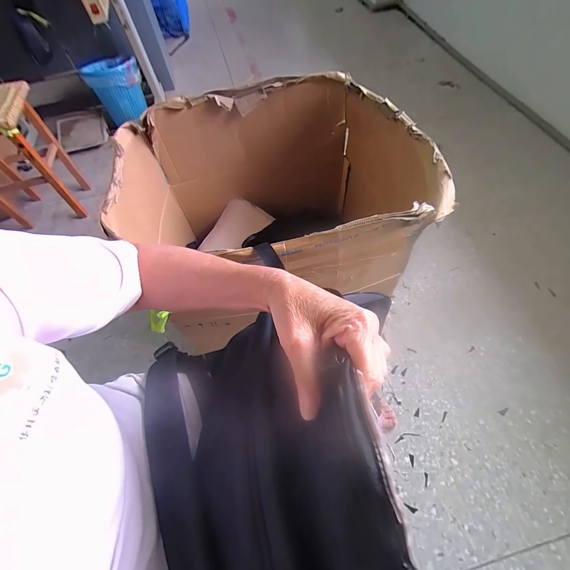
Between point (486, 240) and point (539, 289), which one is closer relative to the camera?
point (539, 289)

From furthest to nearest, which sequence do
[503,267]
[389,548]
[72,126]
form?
1. [72,126]
2. [503,267]
3. [389,548]

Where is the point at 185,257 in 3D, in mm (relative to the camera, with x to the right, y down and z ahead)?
(-100, -28, 293)

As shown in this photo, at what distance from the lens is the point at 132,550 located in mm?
257

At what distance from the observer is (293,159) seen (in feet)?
3.301

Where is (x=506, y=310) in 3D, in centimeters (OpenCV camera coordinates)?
(80.2, 9.3, 105.2)

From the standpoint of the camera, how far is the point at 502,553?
715 mm

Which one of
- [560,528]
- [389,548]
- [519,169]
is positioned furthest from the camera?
[519,169]

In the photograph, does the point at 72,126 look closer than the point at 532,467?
No

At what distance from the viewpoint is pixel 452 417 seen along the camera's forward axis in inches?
34.42

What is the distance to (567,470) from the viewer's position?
2.616 ft

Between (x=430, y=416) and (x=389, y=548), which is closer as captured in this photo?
(x=389, y=548)

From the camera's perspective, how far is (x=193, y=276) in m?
0.279

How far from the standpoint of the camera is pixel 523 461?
812mm

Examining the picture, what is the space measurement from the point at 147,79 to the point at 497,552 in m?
2.770

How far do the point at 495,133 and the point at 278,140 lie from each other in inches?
55.68

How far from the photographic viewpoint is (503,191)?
1.311 meters

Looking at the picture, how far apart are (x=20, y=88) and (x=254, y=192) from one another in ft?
3.481

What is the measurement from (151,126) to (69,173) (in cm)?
113.4

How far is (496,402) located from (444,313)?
0.313 metres

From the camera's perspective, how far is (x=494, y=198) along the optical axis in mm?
1287

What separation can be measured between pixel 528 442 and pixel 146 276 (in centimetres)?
109.3

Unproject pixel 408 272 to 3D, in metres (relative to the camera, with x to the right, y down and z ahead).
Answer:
(0.475, -0.047, 1.121)
